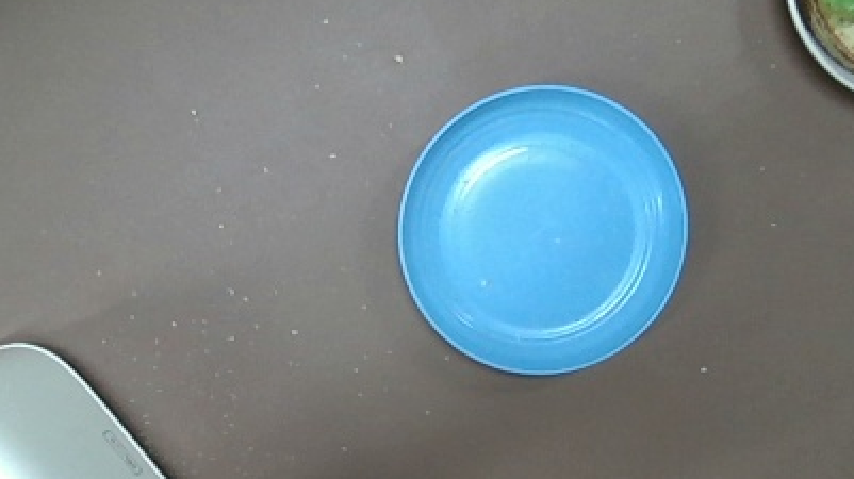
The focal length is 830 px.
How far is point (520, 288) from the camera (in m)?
0.585
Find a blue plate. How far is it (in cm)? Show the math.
Location: (544, 220)
Edges: (399, 229), (686, 229)
Span in the image = 686 - 399 = 287 px
Real span ~ 19.7 cm
Depth = focal length * real span / span in the image = 830 * 19.7 / 287 = 57.0 cm
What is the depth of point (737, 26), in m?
0.570
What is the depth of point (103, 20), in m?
0.571
